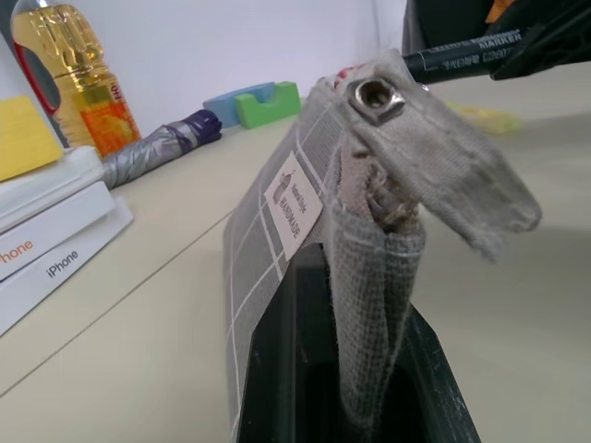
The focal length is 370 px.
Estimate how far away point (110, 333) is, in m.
0.220
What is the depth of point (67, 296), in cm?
28.0
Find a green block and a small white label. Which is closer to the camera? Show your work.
Green block: pixel (283, 105), depth ≈ 63.4 cm
Small white label: pixel (294, 203), depth ≈ 14.2 cm
Compare the depths: 14.2 < 63.4
Closer to the camera: small white label
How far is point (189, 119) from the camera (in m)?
0.572
